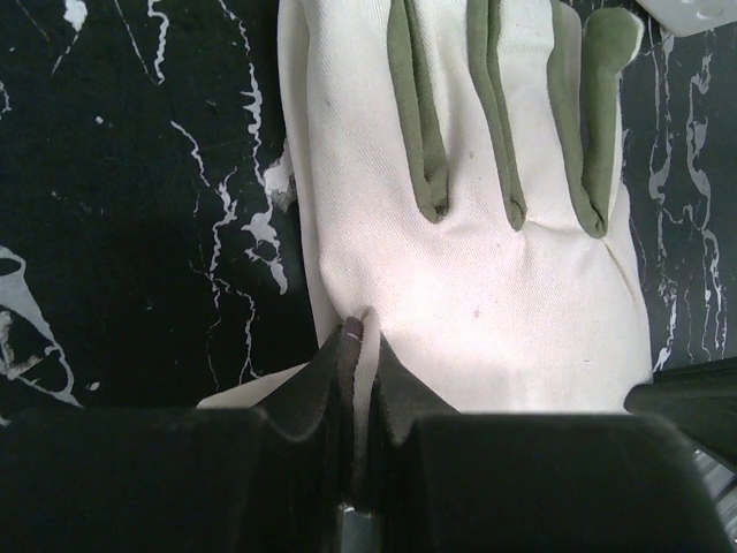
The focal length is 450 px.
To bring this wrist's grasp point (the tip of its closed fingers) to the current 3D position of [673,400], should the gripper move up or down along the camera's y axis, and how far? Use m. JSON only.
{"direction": "down", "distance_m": 0.030}

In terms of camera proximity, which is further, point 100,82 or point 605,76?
point 605,76

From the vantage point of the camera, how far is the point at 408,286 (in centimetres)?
14.7

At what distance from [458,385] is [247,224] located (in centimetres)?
9.4

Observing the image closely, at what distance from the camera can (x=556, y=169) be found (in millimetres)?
164

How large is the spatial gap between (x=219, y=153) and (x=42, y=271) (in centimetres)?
5.6

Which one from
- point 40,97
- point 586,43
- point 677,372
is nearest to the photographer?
point 40,97

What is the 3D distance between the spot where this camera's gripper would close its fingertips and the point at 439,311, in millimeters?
30

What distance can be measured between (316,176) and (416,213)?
0.107 ft

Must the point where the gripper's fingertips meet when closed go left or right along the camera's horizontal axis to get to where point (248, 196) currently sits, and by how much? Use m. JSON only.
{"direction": "left", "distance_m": 0.033}

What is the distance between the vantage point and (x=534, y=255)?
0.532 feet

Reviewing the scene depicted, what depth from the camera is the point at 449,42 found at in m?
0.136

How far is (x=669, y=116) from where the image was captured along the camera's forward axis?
0.242 meters

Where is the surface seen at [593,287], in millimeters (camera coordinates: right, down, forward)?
(94, 3, 180)

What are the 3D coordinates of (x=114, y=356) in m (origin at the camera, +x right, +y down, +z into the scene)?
(-0.068, 0.021, 0.123)

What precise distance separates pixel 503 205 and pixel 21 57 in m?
0.139

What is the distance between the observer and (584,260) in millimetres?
174

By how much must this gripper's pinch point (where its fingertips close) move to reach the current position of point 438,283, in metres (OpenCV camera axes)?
(0.027, -0.017, 0.002)

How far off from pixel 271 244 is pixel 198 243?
0.072ft

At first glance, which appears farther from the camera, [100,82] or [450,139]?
[450,139]

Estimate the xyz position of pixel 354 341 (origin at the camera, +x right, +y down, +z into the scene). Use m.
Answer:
(-0.002, 0.017, 0.129)

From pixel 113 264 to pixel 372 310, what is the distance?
76mm

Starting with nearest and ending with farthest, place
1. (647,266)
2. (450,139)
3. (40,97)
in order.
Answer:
(40,97)
(450,139)
(647,266)

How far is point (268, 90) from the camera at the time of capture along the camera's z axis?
137mm

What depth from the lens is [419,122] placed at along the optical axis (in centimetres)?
13.8

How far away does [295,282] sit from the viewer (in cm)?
14.7

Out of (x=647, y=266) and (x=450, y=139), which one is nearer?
(x=450, y=139)
